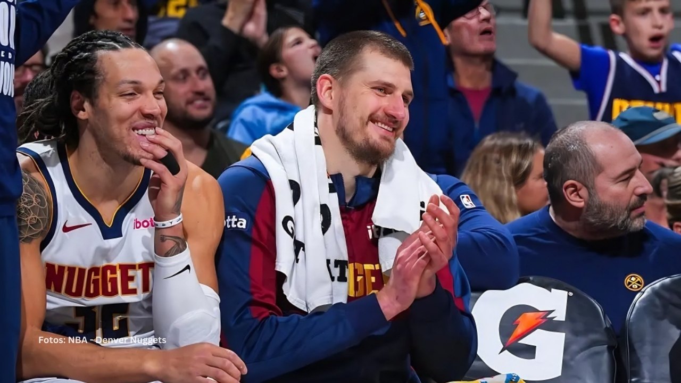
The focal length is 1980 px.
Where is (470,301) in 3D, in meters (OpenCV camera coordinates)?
(0.46, 0.39, 7.02)

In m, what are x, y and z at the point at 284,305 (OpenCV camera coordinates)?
(-0.18, 0.36, 6.29)

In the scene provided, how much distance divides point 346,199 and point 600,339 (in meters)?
1.07

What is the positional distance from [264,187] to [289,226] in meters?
0.20

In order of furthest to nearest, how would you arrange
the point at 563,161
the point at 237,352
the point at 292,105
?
the point at 292,105 → the point at 563,161 → the point at 237,352

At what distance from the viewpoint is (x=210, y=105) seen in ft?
35.0

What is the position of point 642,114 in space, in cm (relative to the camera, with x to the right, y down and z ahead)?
(154, -39, 1011)

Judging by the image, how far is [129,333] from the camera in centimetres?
628

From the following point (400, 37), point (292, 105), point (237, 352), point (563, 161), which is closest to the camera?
point (237, 352)

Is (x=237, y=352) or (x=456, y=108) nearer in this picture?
(x=237, y=352)

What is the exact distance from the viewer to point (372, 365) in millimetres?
6117

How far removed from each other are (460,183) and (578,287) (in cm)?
64

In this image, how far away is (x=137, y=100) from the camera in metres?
6.43

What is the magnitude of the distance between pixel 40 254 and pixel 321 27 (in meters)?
3.78

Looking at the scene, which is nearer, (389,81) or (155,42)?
(389,81)

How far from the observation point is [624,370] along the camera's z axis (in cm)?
692

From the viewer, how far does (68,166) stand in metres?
6.42

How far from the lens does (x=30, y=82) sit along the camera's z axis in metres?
7.16

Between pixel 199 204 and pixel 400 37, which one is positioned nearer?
pixel 199 204

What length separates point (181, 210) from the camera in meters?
6.34

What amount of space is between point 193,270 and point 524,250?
82.4 inches

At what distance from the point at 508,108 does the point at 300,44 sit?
126cm

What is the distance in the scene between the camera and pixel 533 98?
38.4 ft
